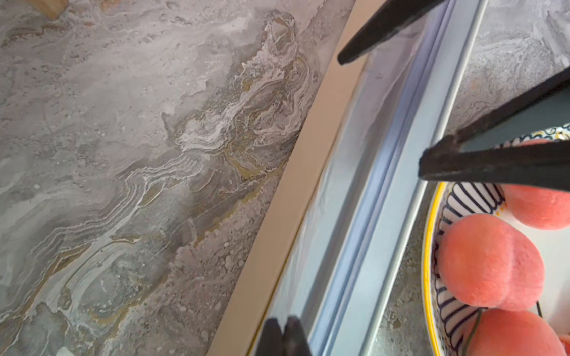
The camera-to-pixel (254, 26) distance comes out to 205 millimeters.
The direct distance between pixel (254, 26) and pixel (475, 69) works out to 160 millimeters.
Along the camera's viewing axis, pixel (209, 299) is 197 millimeters out.
